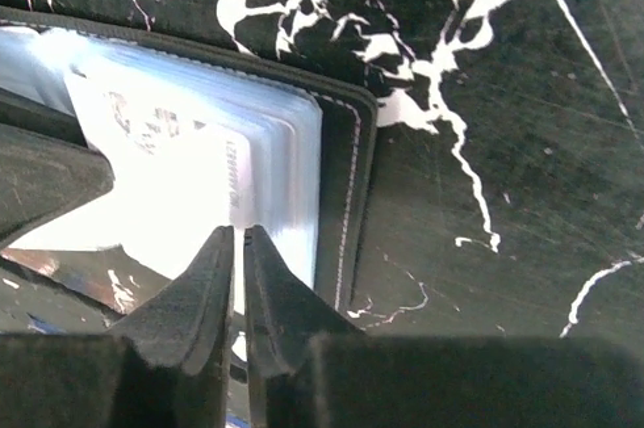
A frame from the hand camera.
The remaining forward travel before the fingers are even with the sleeves at pixel 185,158 is 12 mm.
The lateral shift required before the jaws line up with the sleeves at pixel 185,158 is 13 mm left.
